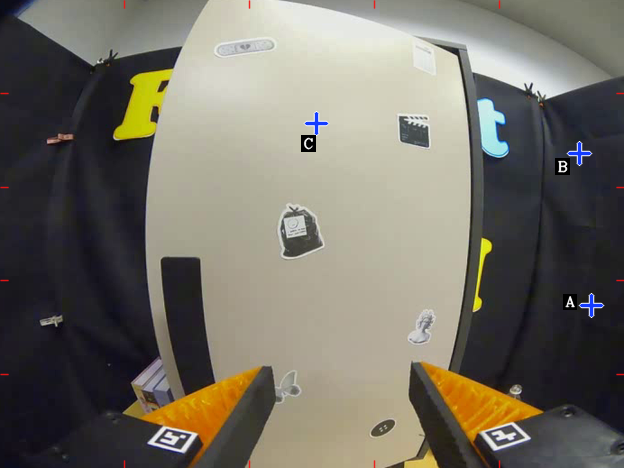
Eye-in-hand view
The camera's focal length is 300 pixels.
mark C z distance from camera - 26 cm.
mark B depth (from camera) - 69 cm.
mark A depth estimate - 61 cm.
